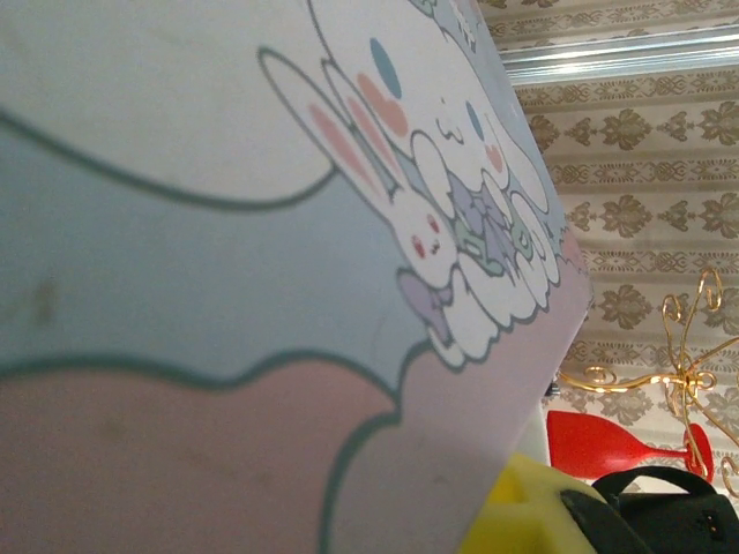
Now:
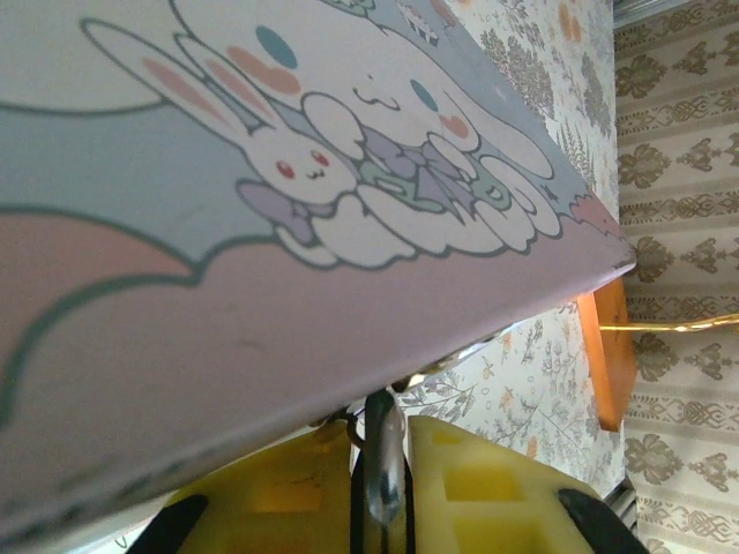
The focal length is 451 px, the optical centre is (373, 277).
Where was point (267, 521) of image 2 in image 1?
on the gripper
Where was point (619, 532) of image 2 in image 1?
on the gripper
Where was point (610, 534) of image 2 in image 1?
on the gripper
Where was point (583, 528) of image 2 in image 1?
on the gripper
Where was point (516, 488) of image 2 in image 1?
on the gripper
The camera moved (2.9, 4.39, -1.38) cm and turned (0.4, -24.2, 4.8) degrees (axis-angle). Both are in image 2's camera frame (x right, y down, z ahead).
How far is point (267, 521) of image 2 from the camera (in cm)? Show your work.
Match in image 1: it moves with the camera, so can't triangulate
Estimated depth ≈ 5.9 cm
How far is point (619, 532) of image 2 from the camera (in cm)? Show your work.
Match in image 1: it moves with the camera, so can't triangulate
Estimated depth ≈ 5.4 cm
